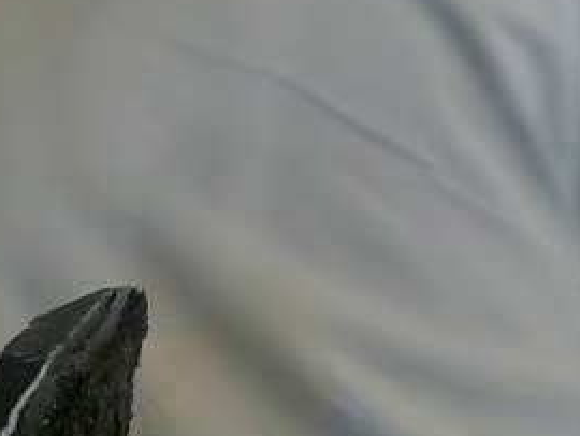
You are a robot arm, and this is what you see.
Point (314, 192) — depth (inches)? Depth: 7.9 in.
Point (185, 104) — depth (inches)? Depth: 8.7 in.
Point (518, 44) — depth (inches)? Depth: 8.9 in.
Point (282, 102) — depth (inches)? Depth: 8.6 in.
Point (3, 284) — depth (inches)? Depth: 8.0 in.
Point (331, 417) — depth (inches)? Depth: 7.3 in.
